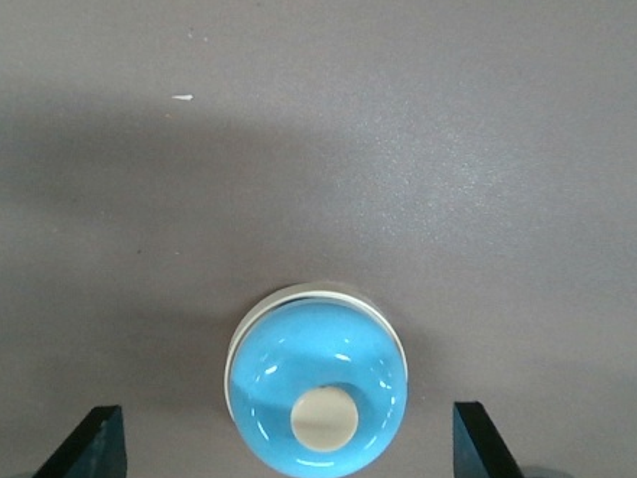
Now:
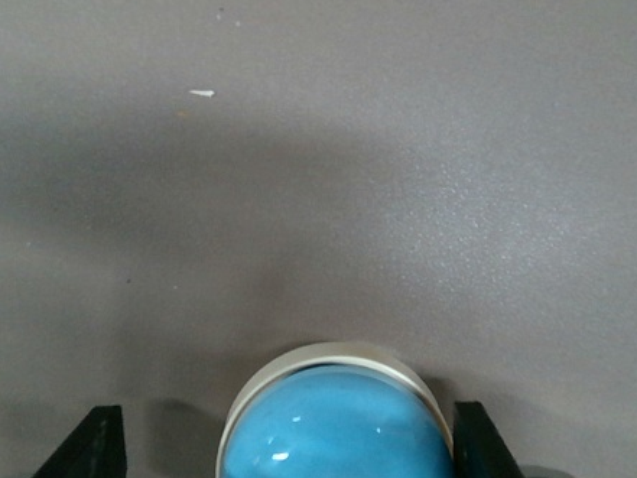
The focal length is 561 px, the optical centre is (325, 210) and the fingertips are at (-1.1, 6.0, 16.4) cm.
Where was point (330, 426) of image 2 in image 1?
[308, 342]
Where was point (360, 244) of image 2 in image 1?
[319, 205]
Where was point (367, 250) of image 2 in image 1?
[325, 209]
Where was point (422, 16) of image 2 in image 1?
[351, 22]
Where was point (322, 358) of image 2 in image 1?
[298, 294]
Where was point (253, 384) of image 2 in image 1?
[247, 319]
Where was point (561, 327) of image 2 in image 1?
[478, 254]
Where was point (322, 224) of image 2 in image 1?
[288, 192]
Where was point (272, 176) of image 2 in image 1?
[244, 158]
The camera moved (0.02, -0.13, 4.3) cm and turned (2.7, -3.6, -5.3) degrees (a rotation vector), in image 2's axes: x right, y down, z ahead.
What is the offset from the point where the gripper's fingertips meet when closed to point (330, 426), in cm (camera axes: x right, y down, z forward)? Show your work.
Same point in image 1: (308, 342)
Lens distortion: small
Without the rotation = (308, 342) rotated by (-2.7, 3.6, 5.3) degrees = (330, 370)
Parallax in y = 370 - 426 = -56 px
Pixels from centre = 370 - 210 = 160 px
Depth = (focal length · move down - pixels from centre · move ahead) / parallax = (561 · (-0.13) - 160 · 4.3) / (-56) = (-72.93 - 688) / (-56) = -760.93 / (-56) = 13.6 cm
Right of the camera = (x - centre x) · depth / focal length = (330 - 325) · 13.6 / 561 = 0.1 cm
Down from the camera = (y - centre y) · depth / focal length = (426 - 210) · 13.6 / 561 = 5.2 cm
Offset = (right, down, depth) - fingertips = (0.1, 5.2, 13.6) - (-1.1, 6.0, 16.4) = (1.2, -0.8, -2.8) cm
Between the fingers? maybe
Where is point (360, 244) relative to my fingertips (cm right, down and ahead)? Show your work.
Same point in image 1: (319, 205)
Lens distortion: small
Without the rotation = (319, 205) rotated by (-2.7, 3.6, 5.3) degrees = (354, 233)
Parallax in y = 233 - 244 = -11 px
Pixels from centre = 233 - 210 = 23 px
Depth = (focal length · move down - pixels from centre · move ahead) / parallax = (561 · (-0.13) - 23 · 4.3) / (-11) = (-72.93 - 98.9) / (-11) = -171.83 / (-11) = 15.6 cm
Right of the camera = (x - centre x) · depth / focal length = (360 - 325) · 15.6 / 561 = 1.0 cm
Down from the camera = (y - centre y) · depth / focal length = (244 - 210) · 15.6 / 561 = 0.9 cm
Offset = (right, down, depth) - fingertips = (1.0, 0.9, 15.6) - (-1.1, 6.0, 16.4) = (2.1, -5.1, -0.8) cm
Between the fingers? no
